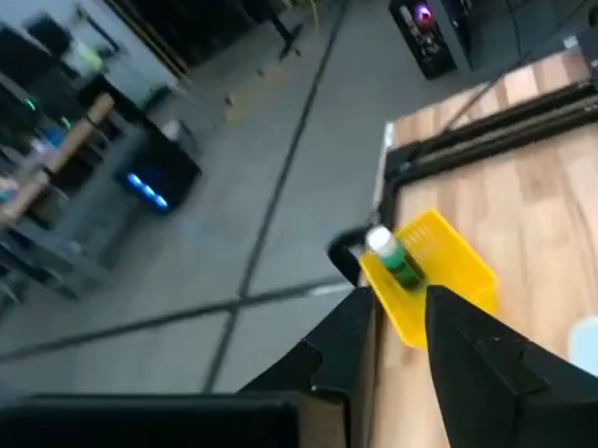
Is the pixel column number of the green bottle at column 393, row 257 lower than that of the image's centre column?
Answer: No
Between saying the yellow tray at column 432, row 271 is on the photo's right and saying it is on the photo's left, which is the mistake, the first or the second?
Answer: The second
